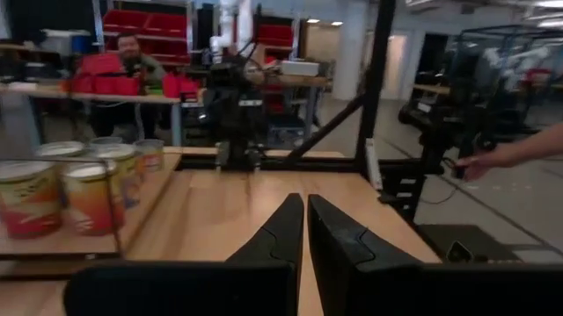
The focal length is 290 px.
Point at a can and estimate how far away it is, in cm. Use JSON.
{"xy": [30, 201], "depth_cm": 38.1}
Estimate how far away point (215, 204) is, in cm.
62.2
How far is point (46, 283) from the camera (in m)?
0.386
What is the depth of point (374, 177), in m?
0.787
